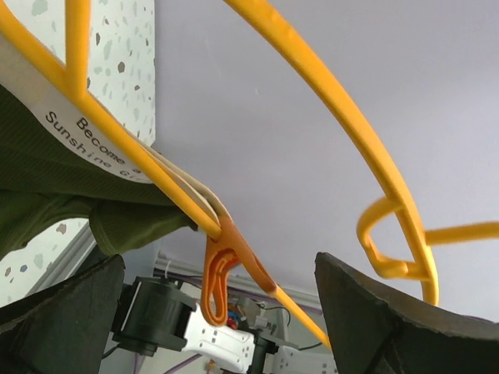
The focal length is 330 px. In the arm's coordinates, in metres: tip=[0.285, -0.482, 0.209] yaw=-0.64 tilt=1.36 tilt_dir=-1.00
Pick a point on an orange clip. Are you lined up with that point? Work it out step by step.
Orange clip: at (226, 251)
Spot straight below the gripper: (219, 256)
Gap right in the image: about 0.003 m
Gap up in the image: about 0.000 m
Image right, in the arm's axes = (cos(yaw), sin(yaw)) = (cos(-0.64), sin(-0.64)) = (0.802, -0.597)
Image up, in the arm's axes = (-sin(yaw), cos(yaw)) = (0.597, 0.802)
Move = gap right * image right + gap up * image up = 0.003 * (0.802, -0.597) + 0.000 * (0.597, 0.802) = (0.002, -0.002) m
Goal = tip + move = (0.285, -0.482) + (0.002, -0.002) = (0.287, -0.484) m
Distance to move = sqrt(0.002^2 + (-0.002)^2) = 0.003 m
Lined up (within 0.02 m)? 0.003 < 0.02, so yes
